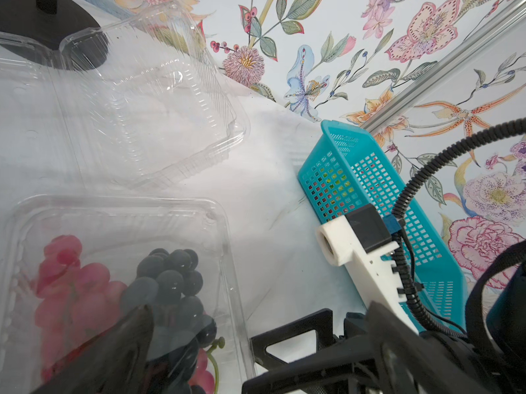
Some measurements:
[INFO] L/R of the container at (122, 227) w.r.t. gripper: Left.
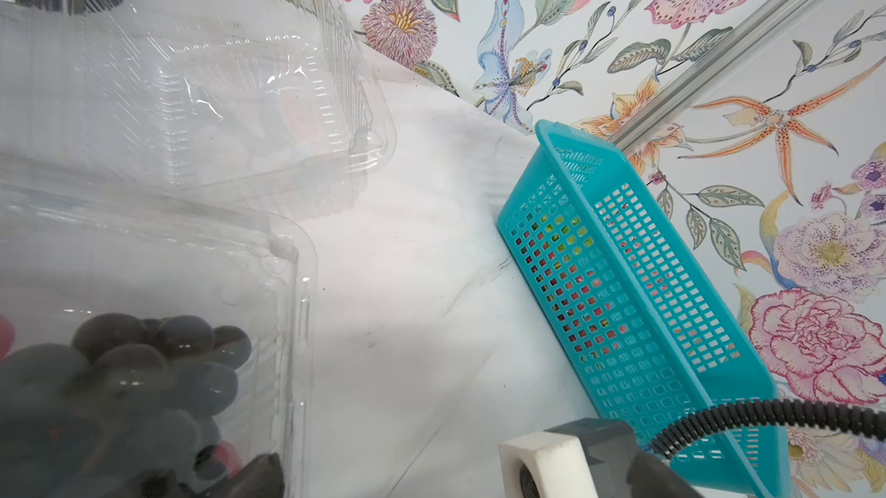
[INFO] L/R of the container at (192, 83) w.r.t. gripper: Left.
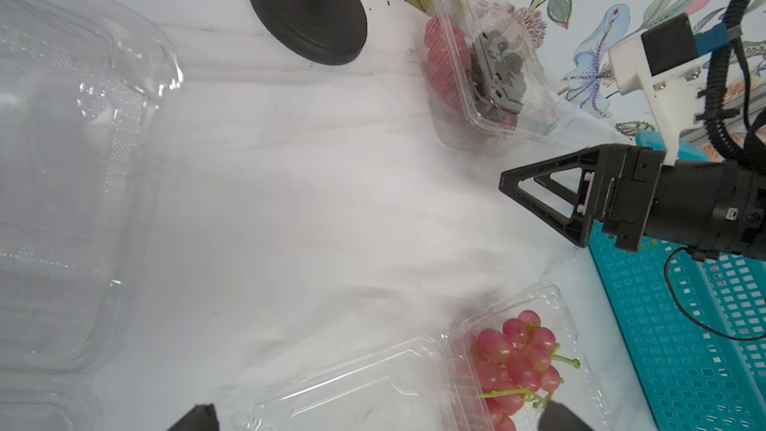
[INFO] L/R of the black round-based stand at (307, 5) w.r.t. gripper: Left.
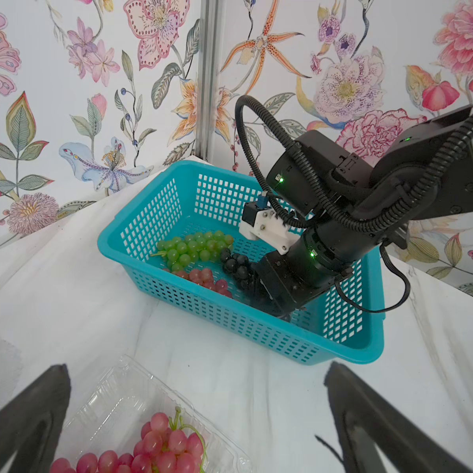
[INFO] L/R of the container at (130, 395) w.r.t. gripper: Left.
